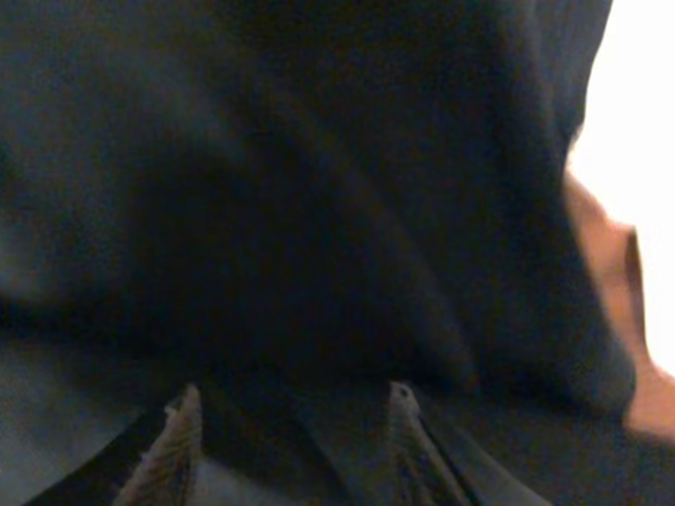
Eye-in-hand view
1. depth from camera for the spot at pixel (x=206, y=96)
12.5 cm.
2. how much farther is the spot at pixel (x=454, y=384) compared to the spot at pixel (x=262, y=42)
2.3 cm.
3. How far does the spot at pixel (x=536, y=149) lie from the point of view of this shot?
16.0 cm.
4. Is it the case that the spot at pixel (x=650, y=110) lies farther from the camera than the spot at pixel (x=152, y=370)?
Yes.
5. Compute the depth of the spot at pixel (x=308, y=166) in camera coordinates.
13.6 cm.
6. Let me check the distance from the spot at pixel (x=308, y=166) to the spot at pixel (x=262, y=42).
3.8 cm.
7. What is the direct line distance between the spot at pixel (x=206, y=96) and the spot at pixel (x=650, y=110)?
15.9 cm.
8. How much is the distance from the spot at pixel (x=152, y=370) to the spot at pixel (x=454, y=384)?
9.5 cm.
